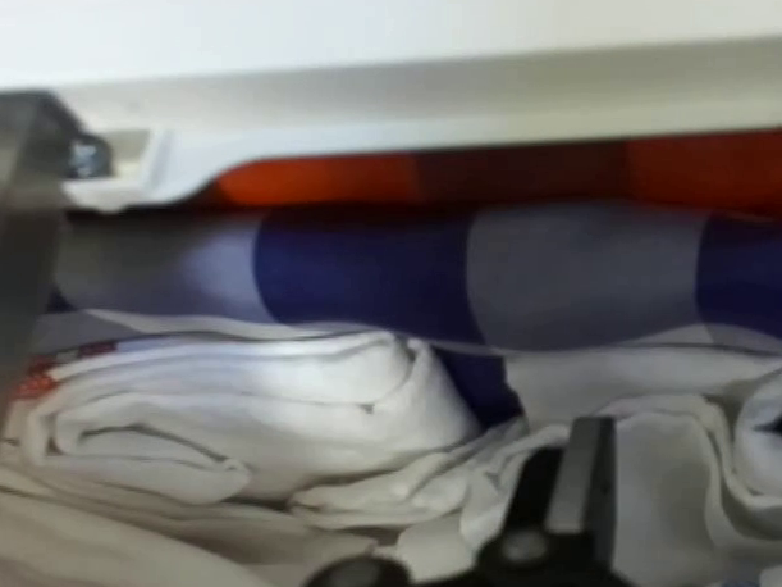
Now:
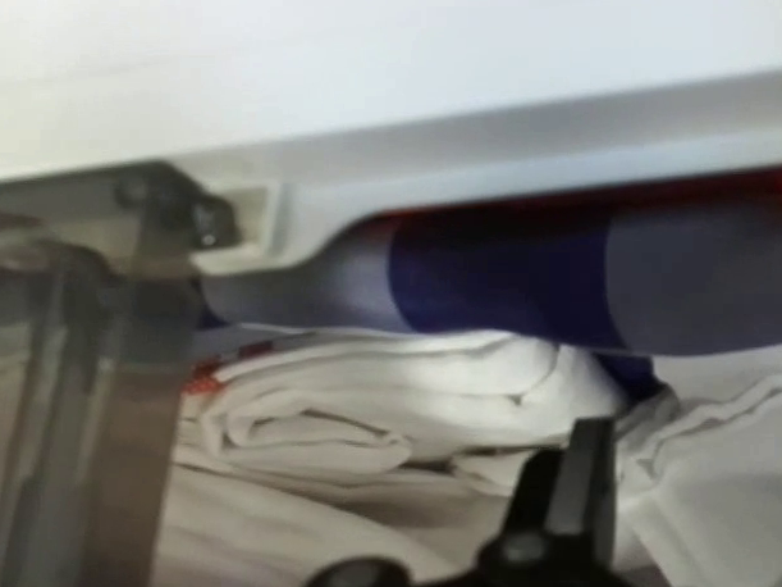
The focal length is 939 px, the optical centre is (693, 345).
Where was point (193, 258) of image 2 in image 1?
[67, 187]
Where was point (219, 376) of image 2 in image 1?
[54, 374]
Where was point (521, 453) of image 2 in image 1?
[367, 479]
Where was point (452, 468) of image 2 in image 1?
[289, 504]
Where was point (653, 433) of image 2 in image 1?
[501, 449]
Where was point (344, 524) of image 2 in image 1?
[176, 553]
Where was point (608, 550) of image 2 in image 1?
on the gripper
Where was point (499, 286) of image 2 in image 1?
[362, 274]
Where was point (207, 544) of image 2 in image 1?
[16, 570]
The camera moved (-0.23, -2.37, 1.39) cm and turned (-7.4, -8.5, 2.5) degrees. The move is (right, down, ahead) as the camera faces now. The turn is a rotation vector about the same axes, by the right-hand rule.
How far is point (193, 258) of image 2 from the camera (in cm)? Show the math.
Same point in image 1: (67, 187)
Lens distortion: small
Corrected for the turn = (67, 187) rotated by (7.4, 8.5, -2.5) degrees = (230, 101)
Disparity in y = 101 − 258 = -157 px
Pixels from centre = 101 − 345 = -244 px
Depth = (focal length × move down − pixels from centre × move ahead) / disparity = (939 × (-2.37) − (-244) × 1.39) / (-157) = (-2225.43 − (-339.16)) / (-157) = -1886.27 / (-157) = 12.0 cm
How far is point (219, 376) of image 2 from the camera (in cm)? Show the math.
Same point in image 1: (54, 374)
Lens distortion: small
Corrected for the turn = (54, 374) rotated by (7.4, 8.5, -2.5) degrees = (238, 278)
Disparity in y = 278 − 376 = -98 px
Pixels from centre = 278 − 345 = -67 px
Depth = (focal length × move down − pixels from centre × move ahead) / disparity = (939 × (-2.37) − (-67) × 1.39) / (-98) = (-2225.43 − (-93.13)) / (-98) = -2132.3 / (-98) = 21.8 cm
